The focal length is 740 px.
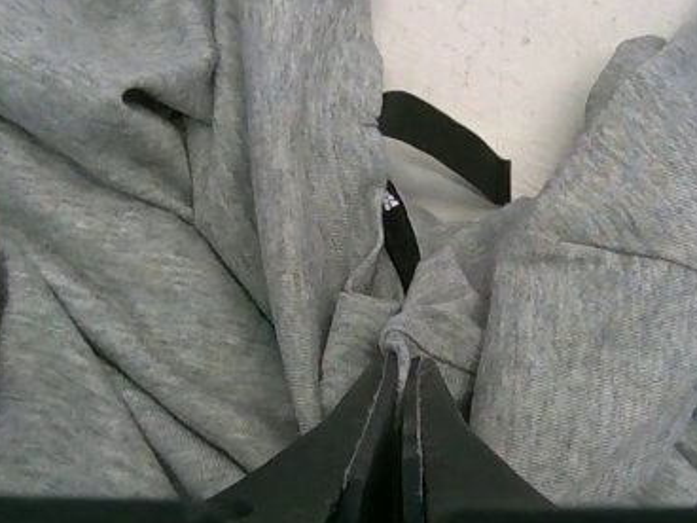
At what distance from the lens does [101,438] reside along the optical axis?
0.17 meters

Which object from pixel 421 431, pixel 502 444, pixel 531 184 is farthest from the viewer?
pixel 531 184

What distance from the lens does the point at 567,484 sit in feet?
0.47

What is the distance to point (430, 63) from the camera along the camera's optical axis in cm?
23.6

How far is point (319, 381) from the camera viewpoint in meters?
0.16

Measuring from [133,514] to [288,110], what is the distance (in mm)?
148

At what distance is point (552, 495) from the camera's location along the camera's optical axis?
14.3 centimetres

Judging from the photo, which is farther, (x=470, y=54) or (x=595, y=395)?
(x=470, y=54)

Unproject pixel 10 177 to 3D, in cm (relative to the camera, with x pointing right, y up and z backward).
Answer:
(-8.0, 2.0, -18.7)

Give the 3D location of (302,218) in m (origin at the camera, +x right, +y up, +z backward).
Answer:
(-0.010, 0.009, -0.168)

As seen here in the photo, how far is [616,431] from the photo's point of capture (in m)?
0.15

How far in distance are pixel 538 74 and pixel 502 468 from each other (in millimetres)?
173

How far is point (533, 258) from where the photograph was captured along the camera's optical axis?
0.16 metres

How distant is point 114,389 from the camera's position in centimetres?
17.0

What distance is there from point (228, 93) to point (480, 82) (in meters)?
0.09

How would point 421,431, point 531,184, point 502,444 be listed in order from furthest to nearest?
point 531,184 → point 502,444 → point 421,431

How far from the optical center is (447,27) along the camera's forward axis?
9.47 inches

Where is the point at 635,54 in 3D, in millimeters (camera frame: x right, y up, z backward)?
(81, 59, -204)

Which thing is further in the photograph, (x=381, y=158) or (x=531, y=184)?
(x=531, y=184)

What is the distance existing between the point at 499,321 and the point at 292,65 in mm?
78

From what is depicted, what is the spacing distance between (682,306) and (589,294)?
0.84 inches

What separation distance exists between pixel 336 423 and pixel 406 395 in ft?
0.06

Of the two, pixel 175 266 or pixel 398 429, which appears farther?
pixel 175 266
